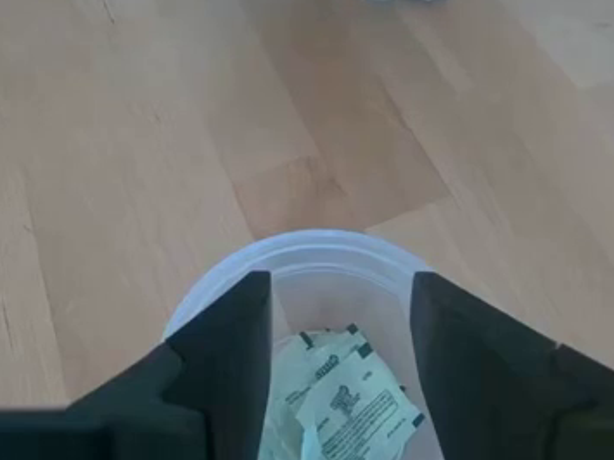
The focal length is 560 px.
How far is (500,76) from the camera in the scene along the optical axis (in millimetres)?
301

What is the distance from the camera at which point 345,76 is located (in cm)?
30.0

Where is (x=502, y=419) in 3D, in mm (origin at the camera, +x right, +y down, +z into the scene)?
(24, 24, 72)

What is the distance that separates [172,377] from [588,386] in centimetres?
4.8

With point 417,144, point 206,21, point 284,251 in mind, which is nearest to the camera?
point 284,251

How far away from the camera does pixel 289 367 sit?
21.6cm

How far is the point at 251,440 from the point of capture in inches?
3.31

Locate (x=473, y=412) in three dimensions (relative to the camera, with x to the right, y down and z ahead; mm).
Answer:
(23, 25, 80)

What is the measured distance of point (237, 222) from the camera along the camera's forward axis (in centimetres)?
25.7

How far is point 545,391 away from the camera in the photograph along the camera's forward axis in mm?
64

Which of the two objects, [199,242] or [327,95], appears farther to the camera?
[327,95]

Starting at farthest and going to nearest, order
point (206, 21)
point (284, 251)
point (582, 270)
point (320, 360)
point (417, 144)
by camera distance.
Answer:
point (206, 21) → point (417, 144) → point (582, 270) → point (320, 360) → point (284, 251)

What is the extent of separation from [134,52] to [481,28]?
19.5cm

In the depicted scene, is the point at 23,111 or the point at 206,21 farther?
the point at 206,21

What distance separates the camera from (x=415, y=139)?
281 mm

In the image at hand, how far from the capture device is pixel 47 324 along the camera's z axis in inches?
9.14

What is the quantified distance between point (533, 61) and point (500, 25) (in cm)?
3.1

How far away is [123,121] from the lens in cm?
28.3

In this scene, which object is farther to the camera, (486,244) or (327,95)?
(327,95)

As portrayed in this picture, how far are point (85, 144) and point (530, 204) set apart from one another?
0.216m

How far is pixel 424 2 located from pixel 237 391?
12.14 inches

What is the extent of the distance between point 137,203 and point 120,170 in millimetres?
22

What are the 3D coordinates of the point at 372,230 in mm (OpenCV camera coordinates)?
(29, 0, 256)
